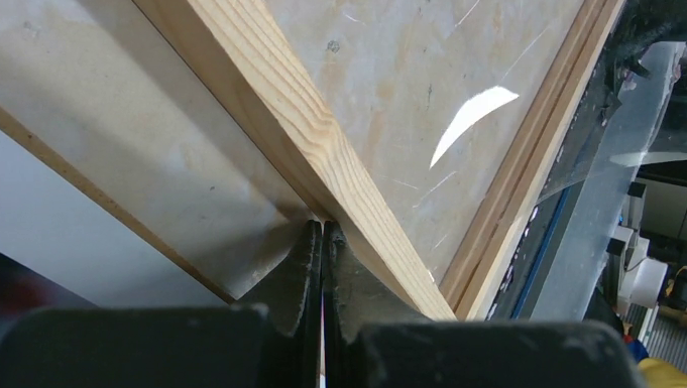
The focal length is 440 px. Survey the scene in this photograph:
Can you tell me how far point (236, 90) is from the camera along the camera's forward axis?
98 mm

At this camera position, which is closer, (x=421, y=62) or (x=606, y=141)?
(x=421, y=62)

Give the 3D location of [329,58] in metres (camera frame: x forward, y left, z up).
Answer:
(0.138, 0.005, 0.043)

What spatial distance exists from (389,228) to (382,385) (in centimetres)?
12.6

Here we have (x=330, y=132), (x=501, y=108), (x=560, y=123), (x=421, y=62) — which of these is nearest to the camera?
(x=330, y=132)

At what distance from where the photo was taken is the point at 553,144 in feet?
1.026

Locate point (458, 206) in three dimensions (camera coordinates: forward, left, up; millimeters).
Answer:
(253, -65, -7)

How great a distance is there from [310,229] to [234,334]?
10.2cm

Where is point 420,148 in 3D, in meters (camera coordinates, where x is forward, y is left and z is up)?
(0.200, -0.035, 0.021)

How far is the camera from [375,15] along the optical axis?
15.0 centimetres

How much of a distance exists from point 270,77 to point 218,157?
0.099ft

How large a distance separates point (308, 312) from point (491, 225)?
0.224 m

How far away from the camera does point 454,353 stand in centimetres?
3.2

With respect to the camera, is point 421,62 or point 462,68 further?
point 462,68

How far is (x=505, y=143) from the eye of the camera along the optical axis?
0.286 meters

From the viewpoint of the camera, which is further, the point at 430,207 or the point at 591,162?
the point at 591,162

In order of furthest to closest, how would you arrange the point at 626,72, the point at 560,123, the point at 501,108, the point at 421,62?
1. the point at 626,72
2. the point at 560,123
3. the point at 501,108
4. the point at 421,62

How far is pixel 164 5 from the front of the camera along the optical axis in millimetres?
81

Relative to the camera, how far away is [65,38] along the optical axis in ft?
0.259

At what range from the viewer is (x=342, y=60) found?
0.470ft

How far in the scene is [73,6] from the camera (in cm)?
7.8

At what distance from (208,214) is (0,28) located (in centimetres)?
6.1
